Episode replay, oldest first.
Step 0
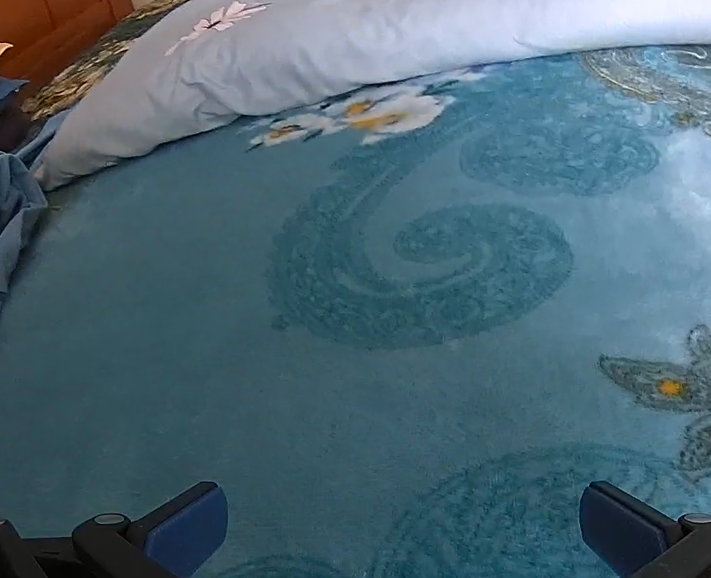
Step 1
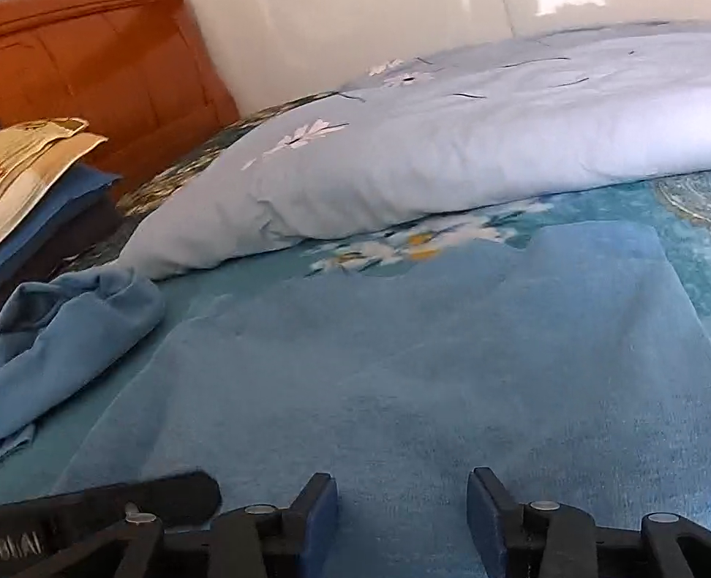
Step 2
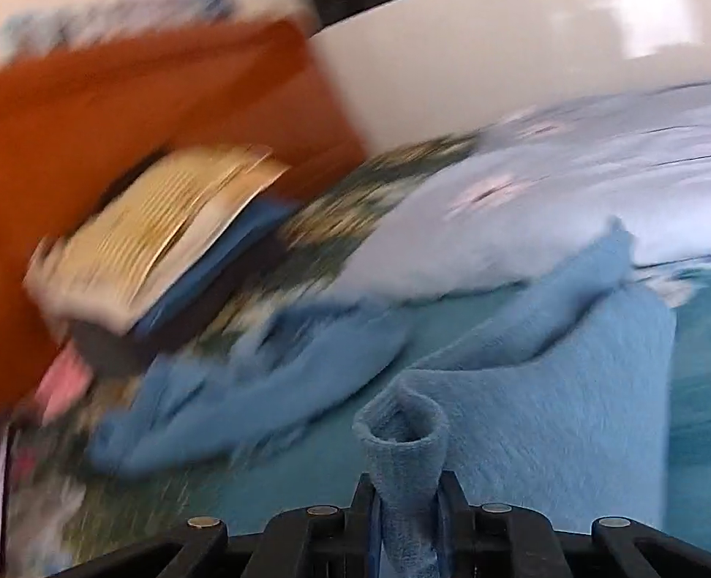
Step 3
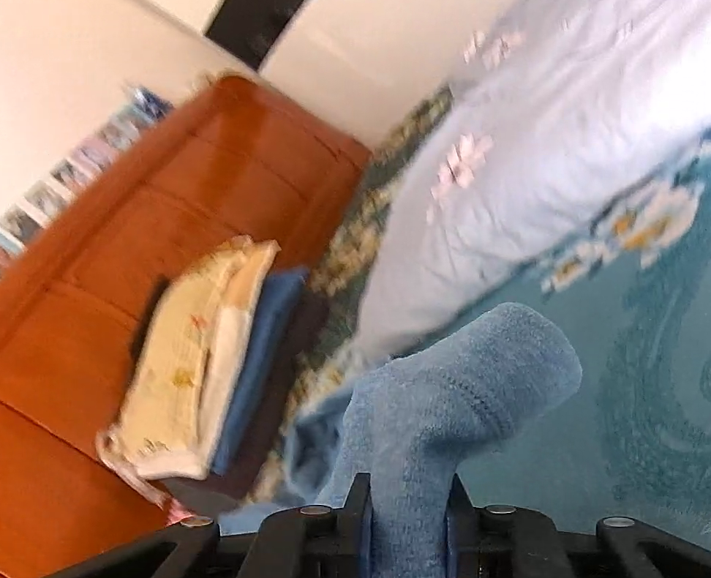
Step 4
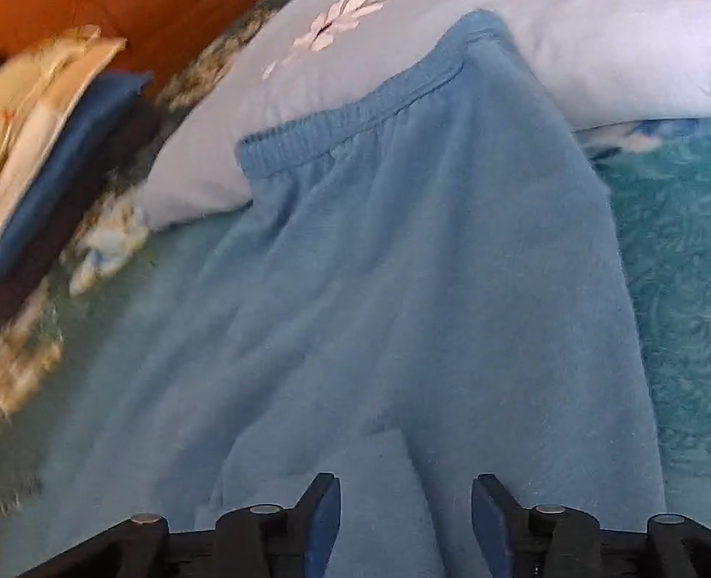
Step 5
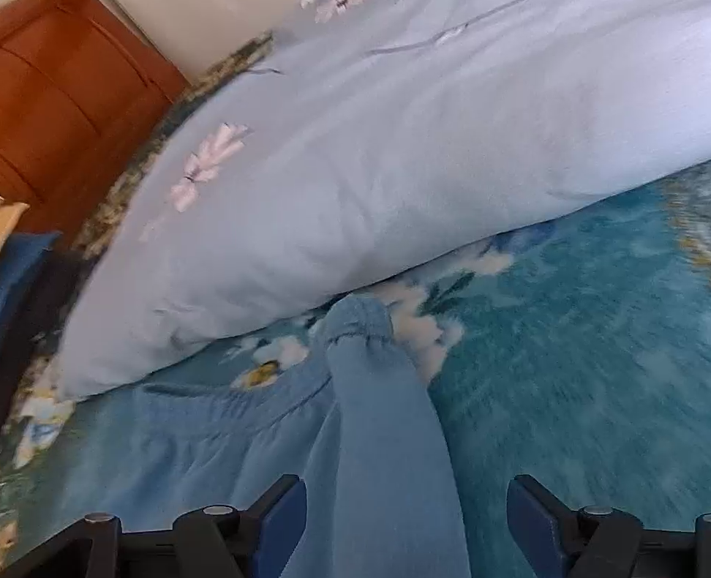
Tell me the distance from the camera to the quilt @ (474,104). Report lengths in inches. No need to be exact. 11 in
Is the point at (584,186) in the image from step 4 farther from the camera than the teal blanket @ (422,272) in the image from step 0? nope
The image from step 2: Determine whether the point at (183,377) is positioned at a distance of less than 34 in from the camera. yep
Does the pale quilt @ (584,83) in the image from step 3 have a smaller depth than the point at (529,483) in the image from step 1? nope
